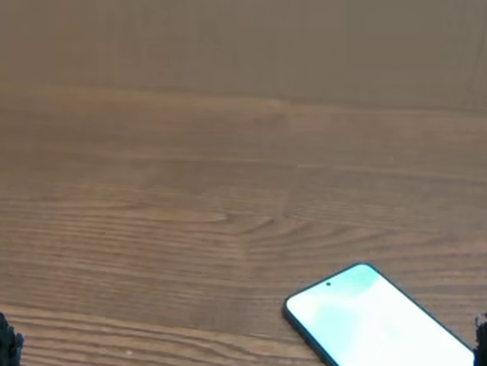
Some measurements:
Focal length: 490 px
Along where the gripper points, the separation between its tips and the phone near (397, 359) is 13.1 centimetres.
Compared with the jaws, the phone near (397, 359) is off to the right.
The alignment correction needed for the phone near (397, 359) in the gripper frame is 8.5 centimetres right and 15.1 centimetres down.
